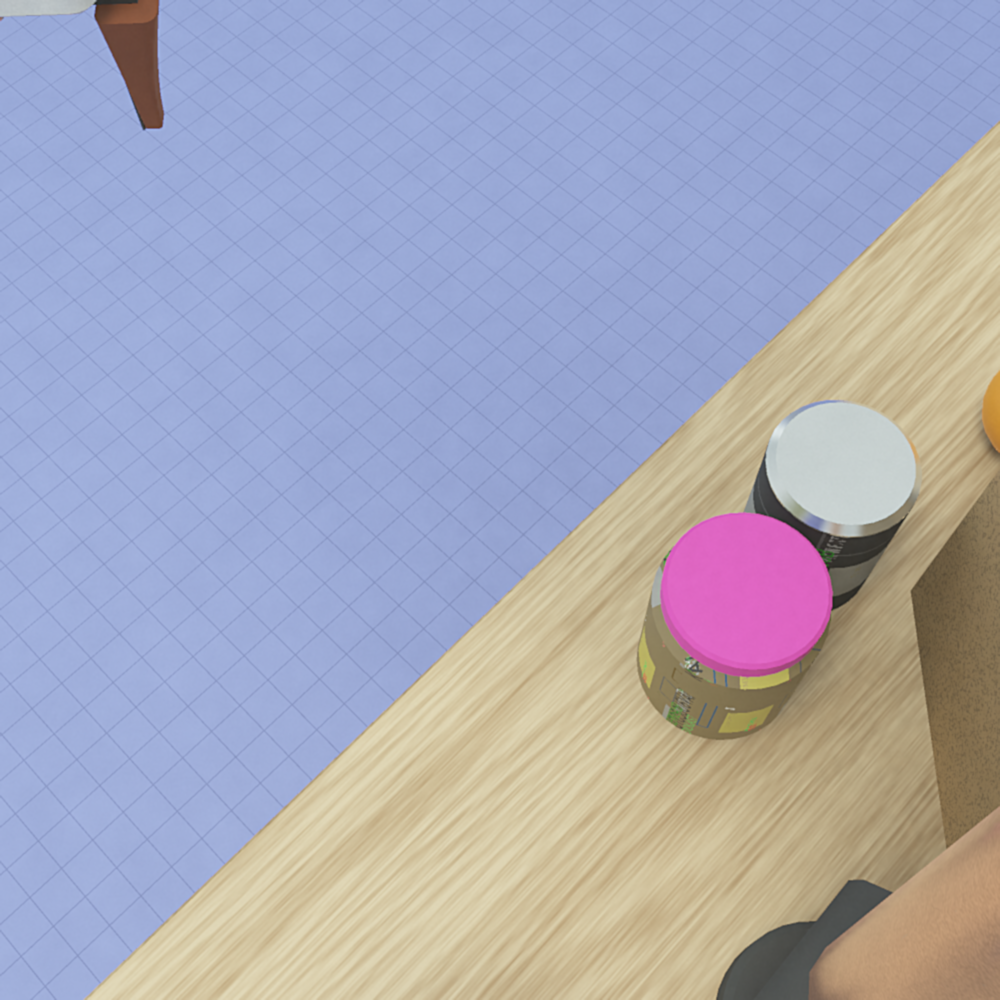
Depth to the can @ column 839, row 485, please.
=> 59.3 centimeters
Depth of the surface at column 872, row 725 from the viewer?
=> 65.4 centimeters
Depth to the jar @ column 733, row 625, please.
=> 56.2 centimeters
How far is it from the jar @ column 733, row 625 over to the can @ column 839, row 485?
=> 9.0 centimeters
